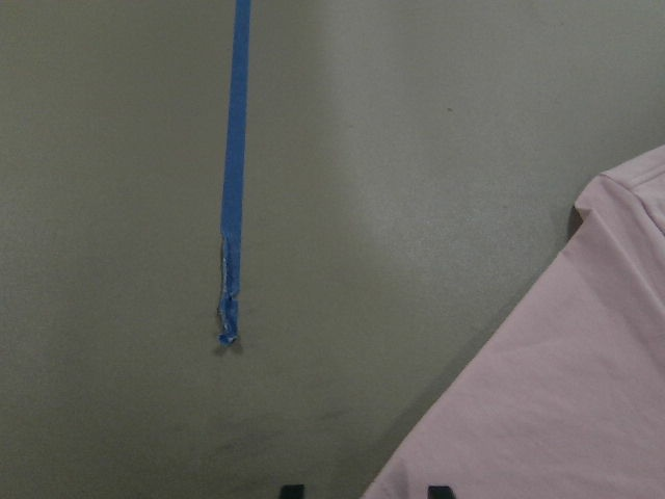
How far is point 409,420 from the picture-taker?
0.188 m

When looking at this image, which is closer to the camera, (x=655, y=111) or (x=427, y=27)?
(x=655, y=111)

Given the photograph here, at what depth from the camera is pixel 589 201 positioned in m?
0.247

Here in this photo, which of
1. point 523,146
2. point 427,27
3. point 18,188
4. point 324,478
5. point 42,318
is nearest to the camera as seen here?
point 324,478

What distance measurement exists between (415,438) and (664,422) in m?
0.101

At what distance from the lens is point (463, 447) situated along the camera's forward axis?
18.3 cm

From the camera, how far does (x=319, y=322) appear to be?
0.207 m

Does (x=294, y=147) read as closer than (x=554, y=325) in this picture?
No

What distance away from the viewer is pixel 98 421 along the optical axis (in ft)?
0.597

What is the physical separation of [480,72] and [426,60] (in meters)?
0.034

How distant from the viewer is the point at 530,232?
237mm

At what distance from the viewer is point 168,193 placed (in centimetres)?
23.8

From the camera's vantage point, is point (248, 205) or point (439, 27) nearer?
point (248, 205)

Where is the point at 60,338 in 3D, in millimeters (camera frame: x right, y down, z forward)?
(-112, 35, 198)

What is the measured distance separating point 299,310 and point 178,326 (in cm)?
5.1

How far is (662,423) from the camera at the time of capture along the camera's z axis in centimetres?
19.1

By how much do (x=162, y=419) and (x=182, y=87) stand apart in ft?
0.608

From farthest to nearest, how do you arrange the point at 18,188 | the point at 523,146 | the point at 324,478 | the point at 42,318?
the point at 523,146 → the point at 18,188 → the point at 42,318 → the point at 324,478

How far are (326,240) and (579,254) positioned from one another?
0.120 m

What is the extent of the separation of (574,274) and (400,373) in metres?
0.097

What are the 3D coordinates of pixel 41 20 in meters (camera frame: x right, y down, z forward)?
(-0.185, -0.147, 0.304)

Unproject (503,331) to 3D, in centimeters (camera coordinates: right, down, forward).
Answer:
(7.3, 3.4, 20.8)

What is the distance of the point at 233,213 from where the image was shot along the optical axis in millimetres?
234
